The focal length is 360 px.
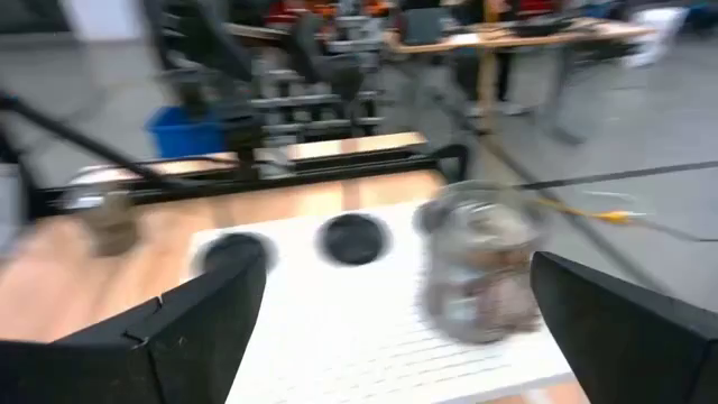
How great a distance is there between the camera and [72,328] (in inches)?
17.42

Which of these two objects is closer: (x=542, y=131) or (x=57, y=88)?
(x=542, y=131)

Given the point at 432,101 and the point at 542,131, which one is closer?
the point at 542,131

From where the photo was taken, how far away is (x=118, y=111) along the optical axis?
10.780 ft

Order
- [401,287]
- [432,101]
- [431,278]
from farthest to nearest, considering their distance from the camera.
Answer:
1. [432,101]
2. [401,287]
3. [431,278]

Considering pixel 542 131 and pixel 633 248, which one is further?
pixel 542 131

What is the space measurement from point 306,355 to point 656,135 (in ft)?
11.583

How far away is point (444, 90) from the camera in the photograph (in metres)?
3.582

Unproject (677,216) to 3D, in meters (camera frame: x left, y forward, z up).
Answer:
(-1.742, 1.978, -0.066)

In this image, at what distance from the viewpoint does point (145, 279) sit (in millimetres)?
509

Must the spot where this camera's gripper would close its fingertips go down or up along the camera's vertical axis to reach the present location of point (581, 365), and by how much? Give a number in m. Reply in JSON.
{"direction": "down", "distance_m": 0.020}

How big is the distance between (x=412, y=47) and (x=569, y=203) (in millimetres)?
1283

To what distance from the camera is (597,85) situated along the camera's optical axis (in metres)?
3.770

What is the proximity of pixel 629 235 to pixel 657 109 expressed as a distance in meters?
2.175

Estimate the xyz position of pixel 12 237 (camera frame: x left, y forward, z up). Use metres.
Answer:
(0.558, 0.576, -0.053)

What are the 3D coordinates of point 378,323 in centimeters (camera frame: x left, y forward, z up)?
(-1.4, 27.7, -9.1)

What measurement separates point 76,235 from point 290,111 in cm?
179.7

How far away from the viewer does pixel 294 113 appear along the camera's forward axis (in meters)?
2.289

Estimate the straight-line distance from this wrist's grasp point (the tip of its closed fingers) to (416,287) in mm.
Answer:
207

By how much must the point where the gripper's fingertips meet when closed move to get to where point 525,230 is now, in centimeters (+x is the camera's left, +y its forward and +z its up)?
(-9.7, 12.6, 0.1)

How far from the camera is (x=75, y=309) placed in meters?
0.467

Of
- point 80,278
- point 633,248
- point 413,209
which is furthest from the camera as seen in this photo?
point 633,248

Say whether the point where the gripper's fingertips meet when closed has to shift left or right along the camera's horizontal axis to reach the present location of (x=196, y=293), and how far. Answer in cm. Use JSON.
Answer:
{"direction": "left", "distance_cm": 4.5}

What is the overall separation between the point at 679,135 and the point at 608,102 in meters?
0.753

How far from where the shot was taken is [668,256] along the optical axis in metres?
1.722

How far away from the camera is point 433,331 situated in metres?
0.269

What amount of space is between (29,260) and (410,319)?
604mm
